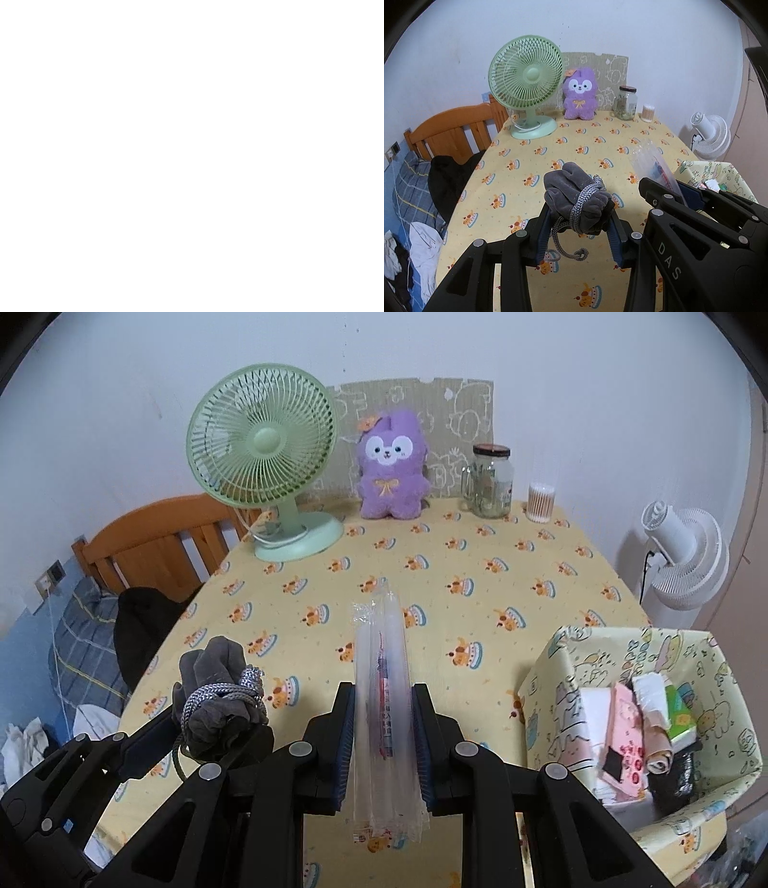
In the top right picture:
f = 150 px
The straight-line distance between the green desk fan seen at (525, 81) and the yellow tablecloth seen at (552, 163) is 8.6 in.
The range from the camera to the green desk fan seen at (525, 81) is 12.0 in.
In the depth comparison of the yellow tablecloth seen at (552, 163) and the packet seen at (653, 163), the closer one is the packet.
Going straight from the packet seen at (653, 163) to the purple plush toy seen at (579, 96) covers 18.5 in.
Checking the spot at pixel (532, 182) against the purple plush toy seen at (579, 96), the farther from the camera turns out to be the purple plush toy seen at (579, 96).
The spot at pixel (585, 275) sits 6.7 in from the camera.
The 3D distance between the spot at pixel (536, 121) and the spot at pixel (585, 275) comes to 19.0 in.
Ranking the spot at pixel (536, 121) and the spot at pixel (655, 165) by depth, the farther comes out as the spot at pixel (536, 121).
